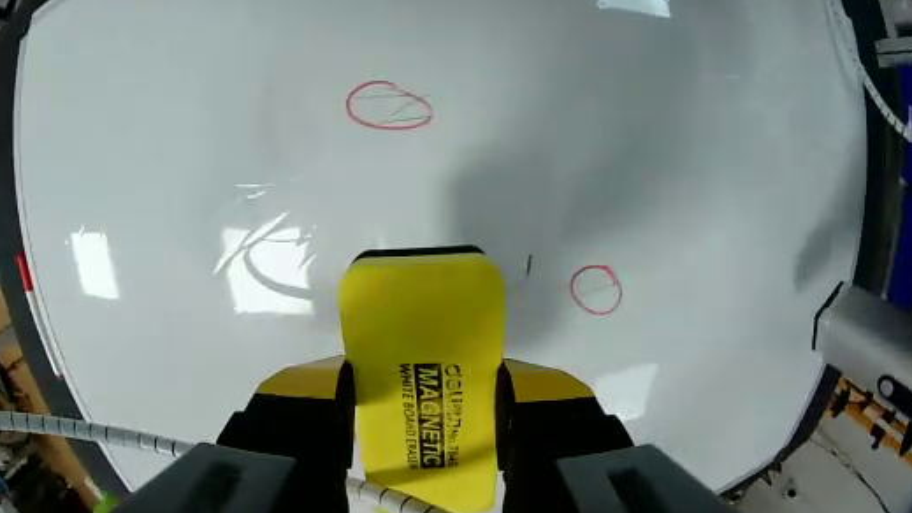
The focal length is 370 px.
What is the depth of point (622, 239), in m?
0.19
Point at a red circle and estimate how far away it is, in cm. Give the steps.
Position in the image: (403, 93)
Edge pixels: (345, 102), (431, 108)
Span in the image = √((431 − 345)² + (108 − 102)²) = 86 px
Actual span ≈ 4.4 cm
Depth = focal length × actual span / span in the image = 370 × 4.4 / 86 = 18.9 cm
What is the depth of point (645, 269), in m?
0.19
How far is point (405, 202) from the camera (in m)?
0.19
